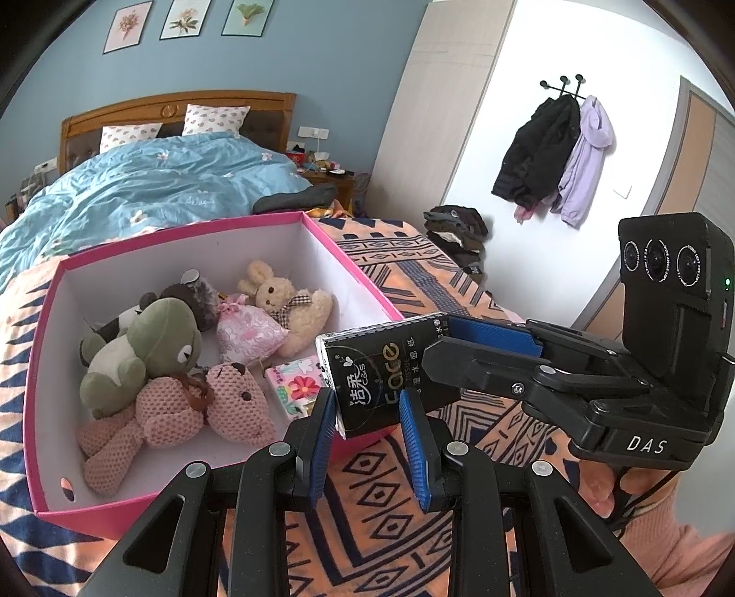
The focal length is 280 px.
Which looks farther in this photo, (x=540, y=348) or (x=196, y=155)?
(x=196, y=155)

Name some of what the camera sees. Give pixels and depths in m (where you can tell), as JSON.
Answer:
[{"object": "pink box", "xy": [46, 413]}, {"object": "black tissue pack", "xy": [381, 381], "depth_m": 0.118}, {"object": "floral packet", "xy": [296, 386], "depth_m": 0.232}, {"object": "pink bear", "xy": [221, 404], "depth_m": 0.173}]

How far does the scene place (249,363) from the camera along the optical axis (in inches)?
9.43

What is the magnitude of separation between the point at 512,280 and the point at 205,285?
1591 millimetres

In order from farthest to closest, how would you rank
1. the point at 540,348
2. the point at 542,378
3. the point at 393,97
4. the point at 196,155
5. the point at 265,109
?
the point at 393,97, the point at 265,109, the point at 196,155, the point at 540,348, the point at 542,378

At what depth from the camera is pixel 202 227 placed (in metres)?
0.237

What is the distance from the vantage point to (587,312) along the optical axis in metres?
1.112

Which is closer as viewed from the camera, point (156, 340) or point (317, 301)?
point (156, 340)

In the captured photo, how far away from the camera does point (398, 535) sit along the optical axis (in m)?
0.185

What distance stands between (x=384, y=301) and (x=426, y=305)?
0.203 meters

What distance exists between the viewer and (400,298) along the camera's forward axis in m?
0.414

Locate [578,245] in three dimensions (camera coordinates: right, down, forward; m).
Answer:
(1.038, -0.389, 1.086)

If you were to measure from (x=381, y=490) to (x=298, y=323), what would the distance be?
0.177 metres

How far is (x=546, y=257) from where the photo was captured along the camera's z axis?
4.128ft

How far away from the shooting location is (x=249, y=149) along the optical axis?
48.68 inches

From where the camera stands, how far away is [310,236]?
29.4cm

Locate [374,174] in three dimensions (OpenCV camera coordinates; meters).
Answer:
(0.044, -1.311, 2.242)

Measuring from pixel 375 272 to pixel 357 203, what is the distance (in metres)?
2.198
